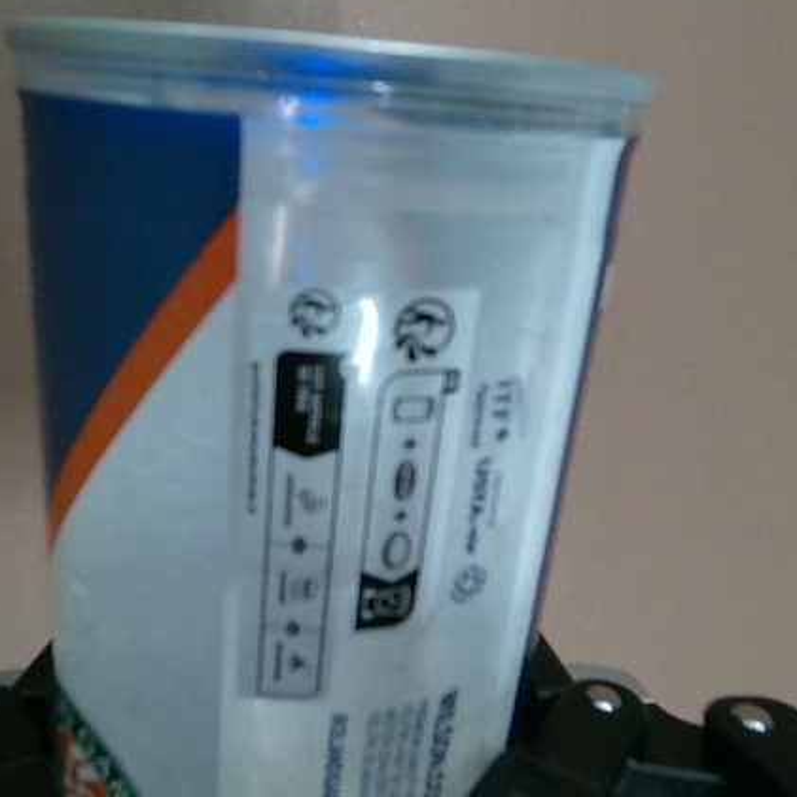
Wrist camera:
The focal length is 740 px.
Find the can. Give the pixel, then the depth in metres. (332, 381), 0.078 meters
